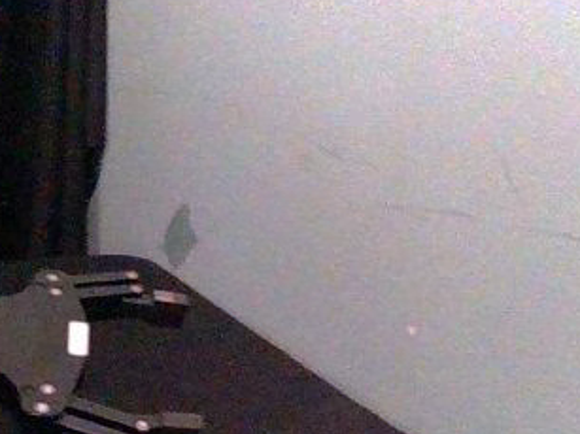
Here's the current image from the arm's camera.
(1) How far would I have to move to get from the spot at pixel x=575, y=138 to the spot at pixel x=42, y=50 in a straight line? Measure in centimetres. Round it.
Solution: Close to 65 centimetres.
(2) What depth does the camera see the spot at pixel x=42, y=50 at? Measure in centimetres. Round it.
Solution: The spot at pixel x=42, y=50 sits about 88 centimetres away.
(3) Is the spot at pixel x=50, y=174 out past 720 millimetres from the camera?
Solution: Yes
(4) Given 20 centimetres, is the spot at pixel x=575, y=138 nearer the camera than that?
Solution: No
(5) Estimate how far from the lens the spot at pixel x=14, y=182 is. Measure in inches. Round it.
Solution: About 37 inches from the camera.
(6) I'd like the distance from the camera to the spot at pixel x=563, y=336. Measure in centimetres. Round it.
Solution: Close to 46 centimetres.
